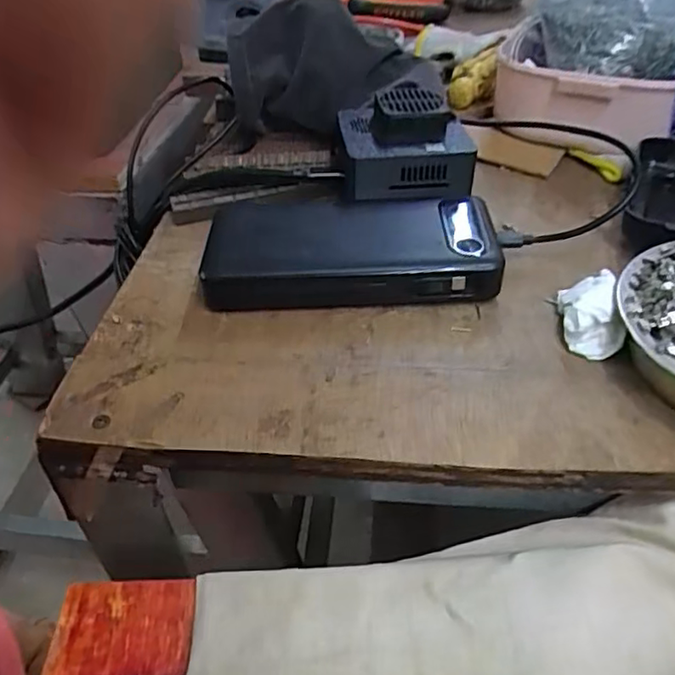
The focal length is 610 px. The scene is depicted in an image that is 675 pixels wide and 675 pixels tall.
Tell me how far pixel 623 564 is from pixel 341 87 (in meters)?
0.32

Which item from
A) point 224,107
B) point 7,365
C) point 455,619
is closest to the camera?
point 455,619

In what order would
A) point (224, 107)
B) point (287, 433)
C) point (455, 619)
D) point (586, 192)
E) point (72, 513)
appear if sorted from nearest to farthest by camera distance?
1. point (455, 619)
2. point (287, 433)
3. point (72, 513)
4. point (586, 192)
5. point (224, 107)

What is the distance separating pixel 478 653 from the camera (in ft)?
0.71

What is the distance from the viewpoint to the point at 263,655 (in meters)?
0.22

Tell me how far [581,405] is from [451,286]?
0.09 m

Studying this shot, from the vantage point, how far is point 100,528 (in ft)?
1.00

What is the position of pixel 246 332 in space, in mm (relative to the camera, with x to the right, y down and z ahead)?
(-46, -2, 310)

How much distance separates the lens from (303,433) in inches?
10.25

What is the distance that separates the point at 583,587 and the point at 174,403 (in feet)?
0.61

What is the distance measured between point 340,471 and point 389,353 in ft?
0.21

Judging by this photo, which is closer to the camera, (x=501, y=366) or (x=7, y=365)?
(x=501, y=366)

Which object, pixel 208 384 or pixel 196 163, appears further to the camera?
pixel 196 163

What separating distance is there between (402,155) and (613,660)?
262 millimetres

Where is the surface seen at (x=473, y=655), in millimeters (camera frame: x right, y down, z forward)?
(48, 113, 217)

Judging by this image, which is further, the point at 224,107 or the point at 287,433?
the point at 224,107

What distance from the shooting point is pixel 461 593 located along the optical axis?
239mm

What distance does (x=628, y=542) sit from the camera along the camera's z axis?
0.25 meters

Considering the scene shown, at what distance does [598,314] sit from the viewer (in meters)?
0.28

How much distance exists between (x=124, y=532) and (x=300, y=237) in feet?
0.57

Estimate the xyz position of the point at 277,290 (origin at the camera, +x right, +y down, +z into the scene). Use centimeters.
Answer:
(-3.0, -2.4, 30.7)

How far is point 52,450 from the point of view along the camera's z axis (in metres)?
0.27

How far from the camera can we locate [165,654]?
0.23m
